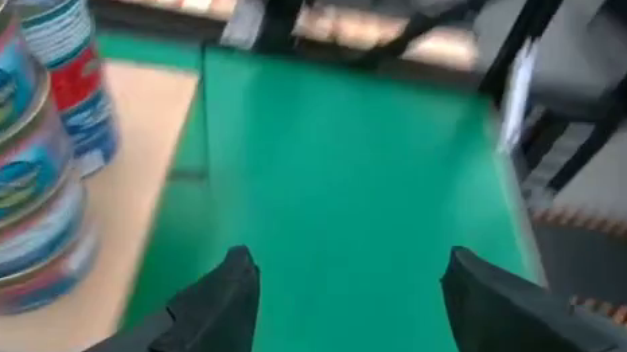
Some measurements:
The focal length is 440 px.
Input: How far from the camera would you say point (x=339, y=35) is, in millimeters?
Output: Roughly 742 mm from the viewpoint.
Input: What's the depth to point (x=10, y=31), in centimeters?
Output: Somewhere near 15.5 cm.
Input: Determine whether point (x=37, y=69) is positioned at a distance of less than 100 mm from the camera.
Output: no
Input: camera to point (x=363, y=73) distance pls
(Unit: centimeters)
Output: I'd say 71.1 cm.
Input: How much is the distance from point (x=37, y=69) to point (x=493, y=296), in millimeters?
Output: Looks like 188 mm.
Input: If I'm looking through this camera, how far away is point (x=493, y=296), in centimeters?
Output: Point (x=493, y=296) sits about 8.0 cm away.
